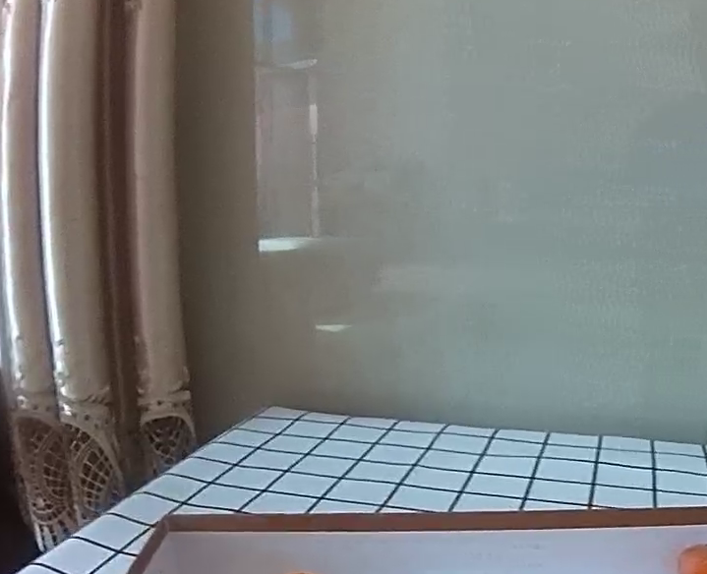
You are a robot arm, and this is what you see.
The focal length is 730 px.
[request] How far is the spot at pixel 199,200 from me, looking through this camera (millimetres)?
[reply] About 781 millimetres.
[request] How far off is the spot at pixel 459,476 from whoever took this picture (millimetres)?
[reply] About 546 millimetres.
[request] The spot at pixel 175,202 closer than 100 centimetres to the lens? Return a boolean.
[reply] True
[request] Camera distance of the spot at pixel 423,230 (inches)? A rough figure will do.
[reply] About 27 inches.
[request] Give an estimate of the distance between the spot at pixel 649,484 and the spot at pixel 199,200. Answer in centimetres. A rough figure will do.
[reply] About 53 centimetres.
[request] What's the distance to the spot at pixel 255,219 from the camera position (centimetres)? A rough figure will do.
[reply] About 76 centimetres.
